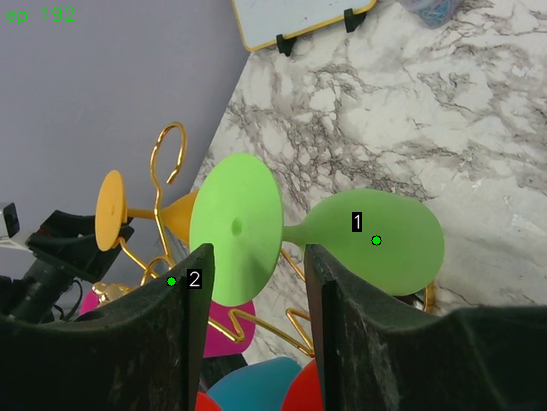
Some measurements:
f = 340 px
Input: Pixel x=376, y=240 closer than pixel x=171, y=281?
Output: no
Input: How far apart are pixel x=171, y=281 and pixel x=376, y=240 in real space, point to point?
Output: 15 centimetres
